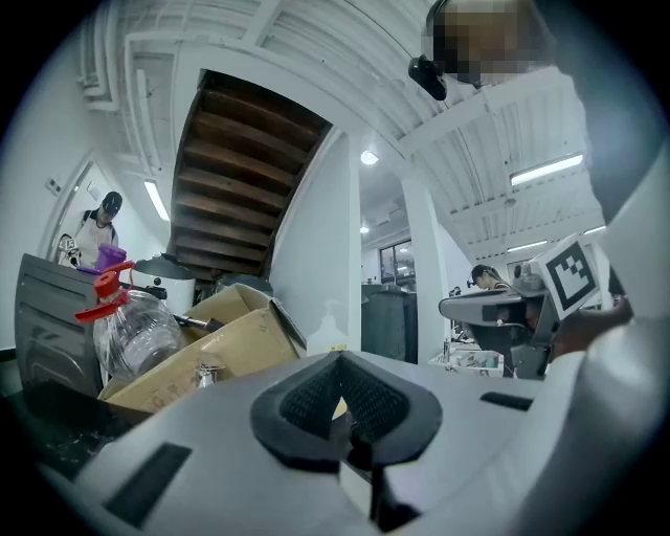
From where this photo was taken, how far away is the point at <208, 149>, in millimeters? 1016 millimeters
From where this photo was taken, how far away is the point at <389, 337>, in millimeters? 1034 millimeters
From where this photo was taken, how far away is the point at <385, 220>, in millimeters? 6452 millimeters
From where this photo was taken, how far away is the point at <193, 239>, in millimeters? 1563 millimeters
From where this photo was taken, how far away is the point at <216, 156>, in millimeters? 1064 millimeters
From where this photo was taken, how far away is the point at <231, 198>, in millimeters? 1460 millimeters
